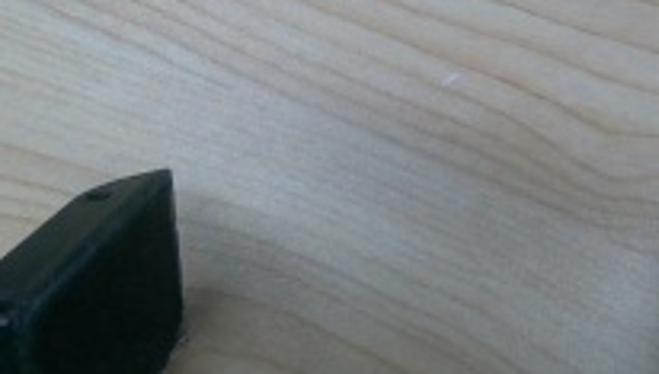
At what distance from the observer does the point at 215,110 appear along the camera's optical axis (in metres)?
0.119

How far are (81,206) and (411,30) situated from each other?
0.222ft

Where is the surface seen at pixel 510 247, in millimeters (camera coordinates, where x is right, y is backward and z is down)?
(28, -104, 9)

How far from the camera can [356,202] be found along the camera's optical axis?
0.110 m

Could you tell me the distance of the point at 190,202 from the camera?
0.112 m

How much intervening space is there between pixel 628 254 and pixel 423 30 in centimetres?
5.3

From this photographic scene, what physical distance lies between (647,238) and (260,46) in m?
0.073

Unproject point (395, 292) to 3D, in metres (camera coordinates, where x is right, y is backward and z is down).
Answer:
(0.010, -0.103, 0.016)

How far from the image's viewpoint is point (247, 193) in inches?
4.41

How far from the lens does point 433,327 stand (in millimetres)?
100

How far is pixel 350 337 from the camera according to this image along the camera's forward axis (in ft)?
0.329

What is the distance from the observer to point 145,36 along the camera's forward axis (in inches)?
5.02

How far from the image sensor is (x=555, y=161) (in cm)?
11.0

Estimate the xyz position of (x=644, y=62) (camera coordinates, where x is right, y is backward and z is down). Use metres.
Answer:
(0.055, -0.117, -0.022)

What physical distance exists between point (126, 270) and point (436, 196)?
0.050m

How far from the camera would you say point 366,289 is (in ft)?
0.339

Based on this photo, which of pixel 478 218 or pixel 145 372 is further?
pixel 478 218

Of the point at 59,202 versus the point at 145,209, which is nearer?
the point at 145,209

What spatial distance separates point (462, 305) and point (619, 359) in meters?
0.023

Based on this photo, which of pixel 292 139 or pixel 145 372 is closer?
pixel 145 372
